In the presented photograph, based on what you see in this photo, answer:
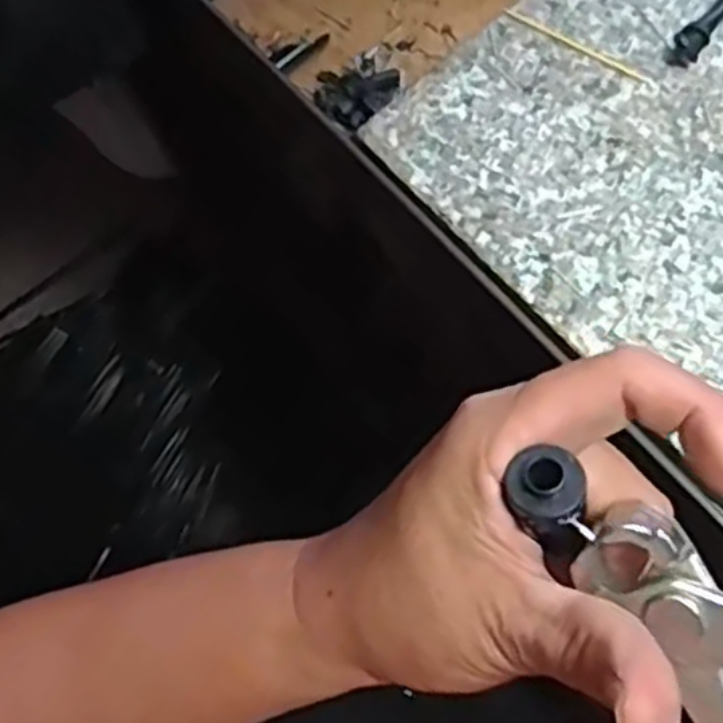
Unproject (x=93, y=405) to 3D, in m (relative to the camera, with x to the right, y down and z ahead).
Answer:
(-0.312, 0.051, 1.060)

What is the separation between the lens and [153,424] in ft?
3.304

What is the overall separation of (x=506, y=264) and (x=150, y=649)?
16.7cm

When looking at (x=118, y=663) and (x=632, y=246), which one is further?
(x=632, y=246)

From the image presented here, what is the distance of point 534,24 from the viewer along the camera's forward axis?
0.332 meters

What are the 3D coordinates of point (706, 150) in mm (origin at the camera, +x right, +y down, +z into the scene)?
(125, -76, 314)

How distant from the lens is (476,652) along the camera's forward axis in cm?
21.4

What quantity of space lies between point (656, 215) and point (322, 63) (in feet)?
0.491

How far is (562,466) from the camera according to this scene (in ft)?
0.676

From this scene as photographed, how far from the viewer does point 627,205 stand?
0.311 m

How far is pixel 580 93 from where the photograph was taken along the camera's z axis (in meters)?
0.323

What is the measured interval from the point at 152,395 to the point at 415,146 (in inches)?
29.64

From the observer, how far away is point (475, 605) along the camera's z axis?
0.213 metres

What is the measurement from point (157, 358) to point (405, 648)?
0.867 m

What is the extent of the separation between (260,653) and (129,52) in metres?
0.281

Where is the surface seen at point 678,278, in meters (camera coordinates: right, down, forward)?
(0.110, -0.029, 0.303)

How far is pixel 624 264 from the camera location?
0.306m

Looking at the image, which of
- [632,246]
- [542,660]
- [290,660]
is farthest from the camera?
[632,246]

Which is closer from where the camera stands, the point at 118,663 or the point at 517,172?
the point at 118,663

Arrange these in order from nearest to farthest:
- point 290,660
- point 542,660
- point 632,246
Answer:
1. point 542,660
2. point 290,660
3. point 632,246

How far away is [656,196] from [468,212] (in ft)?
0.221

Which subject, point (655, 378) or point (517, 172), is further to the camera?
point (517, 172)

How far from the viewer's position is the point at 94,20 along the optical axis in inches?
15.28
